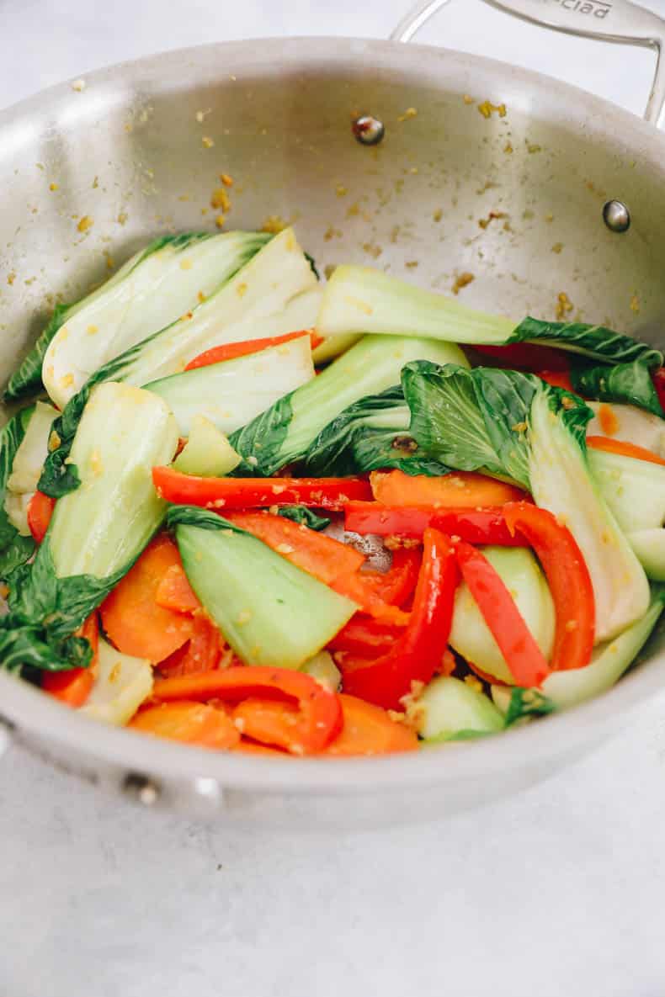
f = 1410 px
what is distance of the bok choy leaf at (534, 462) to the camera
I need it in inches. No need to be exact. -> 18
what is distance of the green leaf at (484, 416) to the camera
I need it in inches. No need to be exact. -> 18
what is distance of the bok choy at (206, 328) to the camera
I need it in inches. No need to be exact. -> 20
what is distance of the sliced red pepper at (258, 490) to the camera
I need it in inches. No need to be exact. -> 18
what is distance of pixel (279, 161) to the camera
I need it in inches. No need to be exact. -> 22
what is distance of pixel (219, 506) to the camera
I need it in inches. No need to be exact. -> 18
